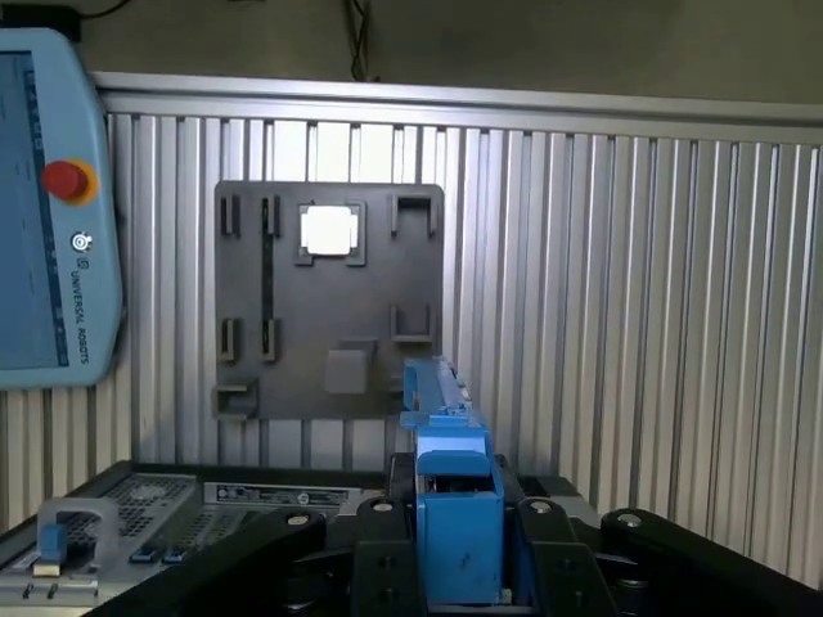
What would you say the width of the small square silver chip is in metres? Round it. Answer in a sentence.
To fit around the small square silver chip, the fingers should spread 0.05 m.
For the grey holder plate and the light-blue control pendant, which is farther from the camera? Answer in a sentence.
Out of the grey holder plate and the light-blue control pendant, the one further from the camera is the light-blue control pendant.
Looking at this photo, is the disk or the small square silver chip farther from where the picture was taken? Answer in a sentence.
Of the disk and the small square silver chip, the more remote from the camera is the small square silver chip.
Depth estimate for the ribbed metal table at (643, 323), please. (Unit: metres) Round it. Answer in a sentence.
The camera depth at the ribbed metal table is 0.48 m.
